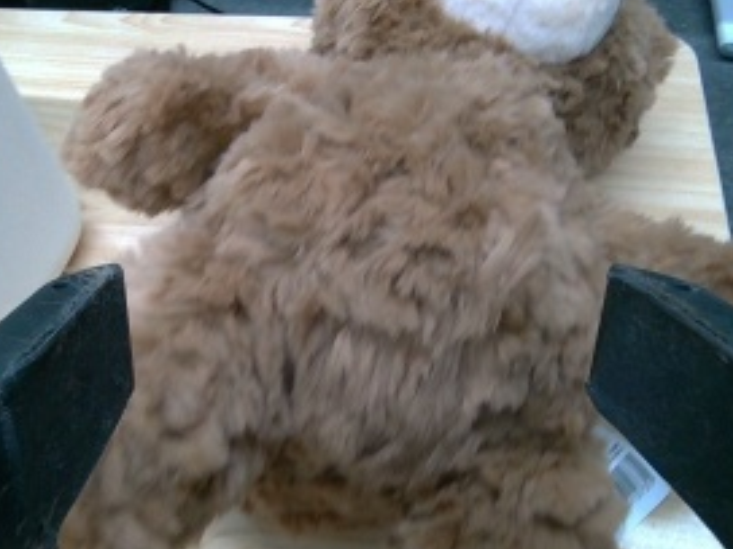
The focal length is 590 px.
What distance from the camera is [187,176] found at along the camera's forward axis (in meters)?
0.16

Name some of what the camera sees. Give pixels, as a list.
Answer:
- white tag [637,474]

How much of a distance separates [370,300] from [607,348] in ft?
0.15

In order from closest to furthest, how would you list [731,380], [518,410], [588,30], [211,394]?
[731,380]
[211,394]
[518,410]
[588,30]

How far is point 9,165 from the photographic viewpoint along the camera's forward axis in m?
0.20

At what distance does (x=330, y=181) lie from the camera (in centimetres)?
13.5

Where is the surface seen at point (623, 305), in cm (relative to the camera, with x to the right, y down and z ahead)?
(3.9, 0.5, 9.2)

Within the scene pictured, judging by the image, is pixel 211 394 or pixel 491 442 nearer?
pixel 211 394

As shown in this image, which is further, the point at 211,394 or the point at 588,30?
the point at 588,30

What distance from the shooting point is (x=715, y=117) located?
1.27 metres

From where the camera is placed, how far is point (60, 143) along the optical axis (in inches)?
12.41

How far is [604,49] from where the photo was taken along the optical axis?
8.06 inches

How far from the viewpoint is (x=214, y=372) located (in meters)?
0.12

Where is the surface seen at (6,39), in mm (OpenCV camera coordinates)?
(-247, -162, 381)

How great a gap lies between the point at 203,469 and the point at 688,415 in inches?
3.18

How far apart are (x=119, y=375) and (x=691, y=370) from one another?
0.273 feet

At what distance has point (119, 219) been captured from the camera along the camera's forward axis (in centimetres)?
27.9

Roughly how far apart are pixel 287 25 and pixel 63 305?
13.19 inches
